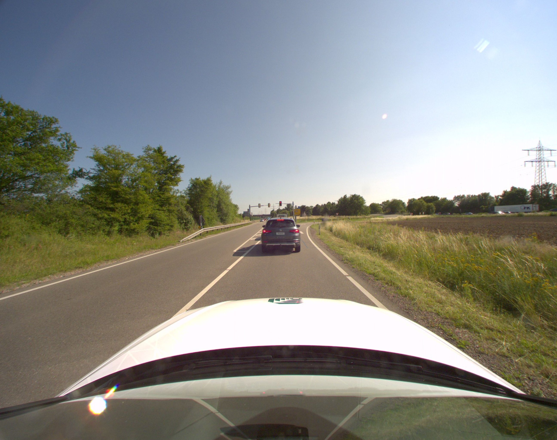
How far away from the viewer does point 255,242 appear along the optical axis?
1399cm

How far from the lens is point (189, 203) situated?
1095 inches

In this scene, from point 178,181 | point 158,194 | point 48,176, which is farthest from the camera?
point 178,181

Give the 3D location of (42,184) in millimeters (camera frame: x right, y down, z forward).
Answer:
(-13761, -1945, 11958)

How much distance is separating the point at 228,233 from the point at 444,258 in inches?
781

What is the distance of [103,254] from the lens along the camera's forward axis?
886 centimetres

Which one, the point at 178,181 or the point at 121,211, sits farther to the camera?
the point at 178,181

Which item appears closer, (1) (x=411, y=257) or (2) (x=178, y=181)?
(1) (x=411, y=257)

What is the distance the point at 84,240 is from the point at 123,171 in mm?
5037

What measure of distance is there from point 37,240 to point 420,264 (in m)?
14.3

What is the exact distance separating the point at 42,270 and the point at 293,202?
55.1 m

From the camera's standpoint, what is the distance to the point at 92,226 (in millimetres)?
11355

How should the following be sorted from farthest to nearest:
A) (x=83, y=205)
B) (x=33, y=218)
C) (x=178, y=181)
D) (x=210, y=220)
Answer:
(x=210, y=220)
(x=178, y=181)
(x=83, y=205)
(x=33, y=218)

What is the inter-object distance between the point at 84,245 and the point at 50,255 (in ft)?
7.77

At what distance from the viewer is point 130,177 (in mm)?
13853

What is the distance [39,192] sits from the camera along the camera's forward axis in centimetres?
1195

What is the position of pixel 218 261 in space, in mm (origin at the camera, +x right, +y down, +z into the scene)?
(-2327, 1538, 7595)

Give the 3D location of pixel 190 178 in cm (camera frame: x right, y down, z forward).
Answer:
(-1187, -519, 2696)

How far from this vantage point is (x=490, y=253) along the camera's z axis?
5857mm

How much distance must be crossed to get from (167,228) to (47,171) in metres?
7.72

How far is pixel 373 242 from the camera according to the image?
441 inches

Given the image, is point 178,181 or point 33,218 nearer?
point 33,218

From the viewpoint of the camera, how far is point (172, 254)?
945cm
